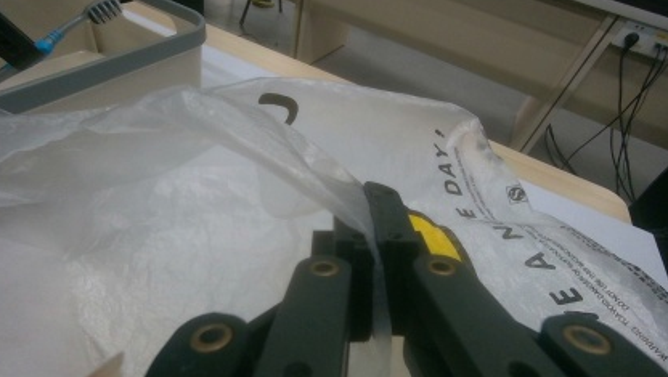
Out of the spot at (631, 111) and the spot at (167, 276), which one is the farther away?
the spot at (631, 111)
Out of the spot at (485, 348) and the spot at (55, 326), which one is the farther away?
the spot at (55, 326)
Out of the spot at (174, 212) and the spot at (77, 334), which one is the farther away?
the spot at (174, 212)
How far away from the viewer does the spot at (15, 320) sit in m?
0.198 m
